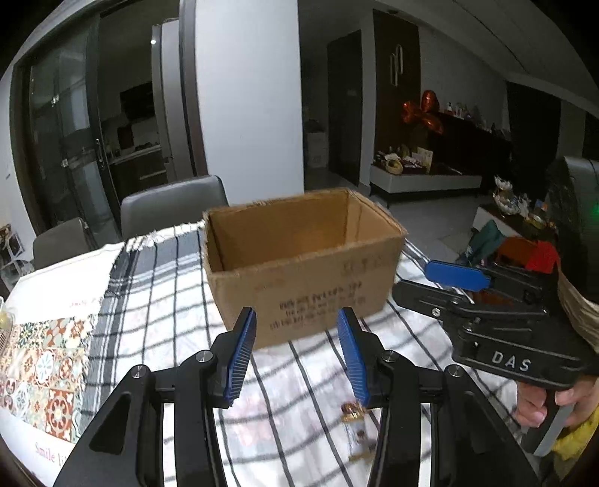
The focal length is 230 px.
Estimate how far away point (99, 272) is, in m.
0.44
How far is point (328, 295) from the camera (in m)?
0.27
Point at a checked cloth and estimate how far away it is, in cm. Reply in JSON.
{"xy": [283, 433], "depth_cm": 20.3}
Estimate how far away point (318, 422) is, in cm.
21.3
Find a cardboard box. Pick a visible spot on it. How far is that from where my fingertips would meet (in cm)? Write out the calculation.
Where the fingertips would meet: at (296, 314), depth ≈ 13.1 cm
Cardboard box: at (296, 259), depth ≈ 21.9 cm
Forward = object depth − fingertip depth = 21.9 − 13.1 = 8.8 cm
Right of the fingertips ≈ 0.0 cm
Down from the fingertips ≈ -3.0 cm
Distance = √(forward² + right² + down²) = √(8.8² + 0.0² + (-3.0)²) = 9.3 cm
